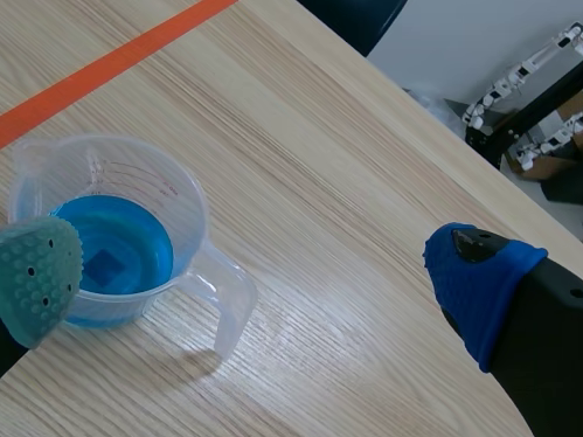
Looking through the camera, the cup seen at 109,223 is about 28.5 cm away.
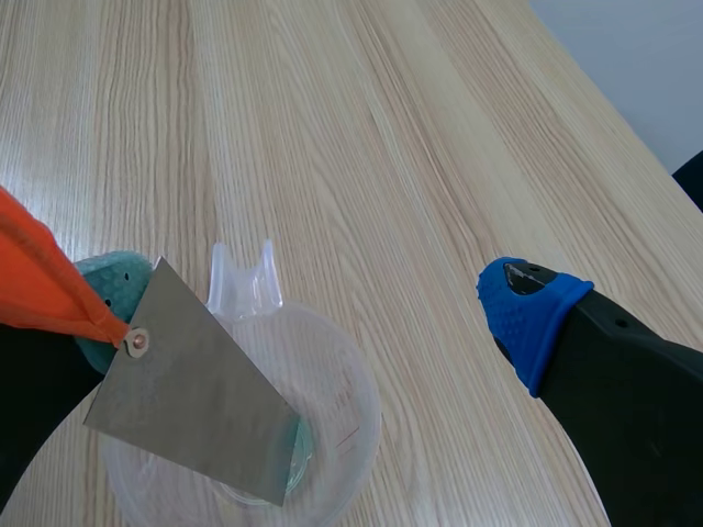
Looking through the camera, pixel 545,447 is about 24.3 cm away.
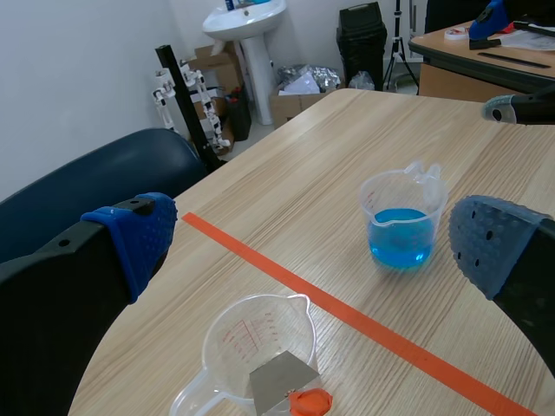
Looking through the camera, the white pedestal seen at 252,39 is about 225.8 cm away.
